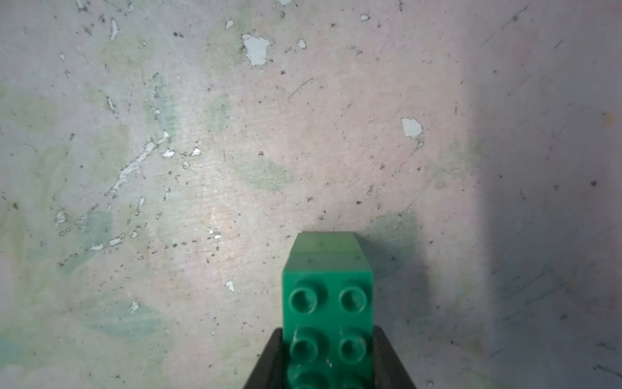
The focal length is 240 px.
How far away does the spot at [415, 214] sit from the point where this was shot in cm?
Answer: approx. 13.6 cm
In this image, is the spot at [487, 176] over 9 cm away from the camera?
Answer: yes
Along the viewing direction, how far away is the spot at [380, 253] in cm?
Answer: approx. 13.9 cm
Measure the spot at [415, 214] to the spot at [380, 253], straight line. Give it in cm.
Answer: approx. 2.9 cm
The spot at [604, 231] is how far from the camera in cm?
Answer: approx. 12.8 cm
Estimate the distance between the camera and the spot at [377, 335]. Give it in cm.
Answer: approx. 8.4 cm
camera to the spot at [444, 145] distance pls
Give it in cm.
Answer: approx. 13.2 cm
